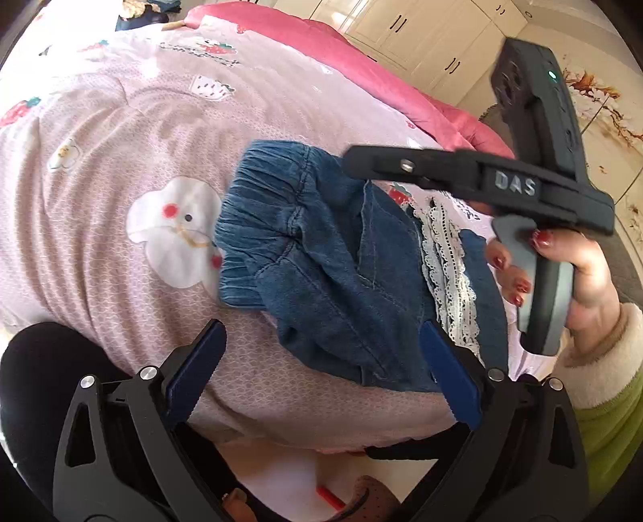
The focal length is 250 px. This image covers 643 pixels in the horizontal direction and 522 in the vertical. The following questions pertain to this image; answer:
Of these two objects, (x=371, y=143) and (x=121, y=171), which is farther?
(x=371, y=143)

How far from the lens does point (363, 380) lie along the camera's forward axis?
14.9cm

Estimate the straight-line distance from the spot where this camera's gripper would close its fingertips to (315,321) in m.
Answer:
0.004

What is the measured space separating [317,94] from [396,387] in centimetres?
48.8

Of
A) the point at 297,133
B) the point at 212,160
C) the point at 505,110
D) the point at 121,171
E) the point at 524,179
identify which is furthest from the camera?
the point at 297,133

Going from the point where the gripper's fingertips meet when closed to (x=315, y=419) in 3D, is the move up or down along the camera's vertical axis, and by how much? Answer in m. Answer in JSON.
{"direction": "down", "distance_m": 0.079}

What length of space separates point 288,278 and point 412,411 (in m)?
0.170

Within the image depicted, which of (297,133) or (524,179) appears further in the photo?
(297,133)

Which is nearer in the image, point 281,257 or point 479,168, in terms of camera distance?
point 479,168

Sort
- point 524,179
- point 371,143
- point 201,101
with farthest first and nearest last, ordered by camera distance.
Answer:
point 371,143, point 201,101, point 524,179

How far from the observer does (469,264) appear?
259 mm

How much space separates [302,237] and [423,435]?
24.0 centimetres

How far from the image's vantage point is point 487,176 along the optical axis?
0.085 metres

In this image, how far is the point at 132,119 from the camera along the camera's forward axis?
0.151m

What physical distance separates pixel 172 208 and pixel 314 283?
0.340 feet

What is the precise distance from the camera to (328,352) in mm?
139

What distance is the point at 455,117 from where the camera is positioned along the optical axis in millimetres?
972

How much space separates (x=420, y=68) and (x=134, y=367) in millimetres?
3140

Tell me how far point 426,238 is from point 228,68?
41.5cm

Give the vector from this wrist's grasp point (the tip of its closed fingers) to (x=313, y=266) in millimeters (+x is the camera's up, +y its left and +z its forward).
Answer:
(29, 4, 1)

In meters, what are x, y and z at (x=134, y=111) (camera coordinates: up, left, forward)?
(0.143, 0.184, 0.159)

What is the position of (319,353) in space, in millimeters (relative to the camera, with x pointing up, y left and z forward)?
(-58, 1, 140)

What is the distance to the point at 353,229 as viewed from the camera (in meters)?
0.156

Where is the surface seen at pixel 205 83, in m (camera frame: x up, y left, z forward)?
(0.229, 0.153, 0.244)

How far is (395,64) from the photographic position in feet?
6.655

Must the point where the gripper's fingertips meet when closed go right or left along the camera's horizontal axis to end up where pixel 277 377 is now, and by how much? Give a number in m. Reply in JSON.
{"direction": "left", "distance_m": 0.026}

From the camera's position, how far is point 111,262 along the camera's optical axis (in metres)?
0.107
